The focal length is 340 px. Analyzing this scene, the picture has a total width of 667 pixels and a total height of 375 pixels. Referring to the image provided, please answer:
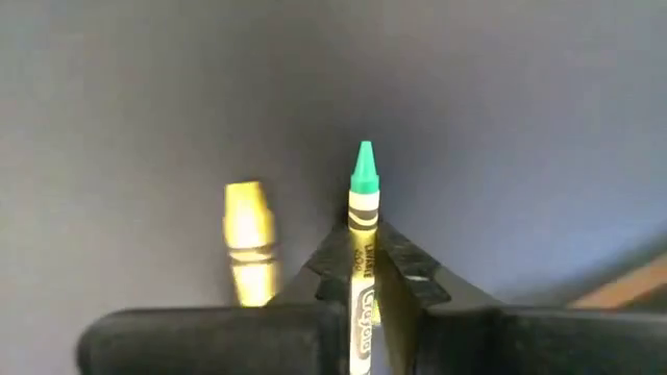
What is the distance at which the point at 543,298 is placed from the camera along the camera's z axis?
0.442 ft

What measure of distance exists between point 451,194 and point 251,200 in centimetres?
6.4

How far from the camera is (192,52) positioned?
86 mm

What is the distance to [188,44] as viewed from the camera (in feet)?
0.279

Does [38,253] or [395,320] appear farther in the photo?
[38,253]

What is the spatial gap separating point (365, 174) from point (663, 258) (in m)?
0.130

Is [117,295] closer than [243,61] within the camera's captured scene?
No

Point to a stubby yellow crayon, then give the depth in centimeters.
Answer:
(250, 242), 10.5 centimeters

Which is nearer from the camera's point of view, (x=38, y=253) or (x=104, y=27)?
(x=104, y=27)

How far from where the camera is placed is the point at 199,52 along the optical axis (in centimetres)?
8.6

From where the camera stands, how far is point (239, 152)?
0.321 ft

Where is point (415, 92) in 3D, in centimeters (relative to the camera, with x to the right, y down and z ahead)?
(2.3, -2.6, 9.6)

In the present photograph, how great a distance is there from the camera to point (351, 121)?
0.097 metres

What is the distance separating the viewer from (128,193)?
0.100 m

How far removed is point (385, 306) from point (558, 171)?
0.074 m

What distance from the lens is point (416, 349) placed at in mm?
63

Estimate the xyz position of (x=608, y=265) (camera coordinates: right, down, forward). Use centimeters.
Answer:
(10.8, 3.1, 13.1)
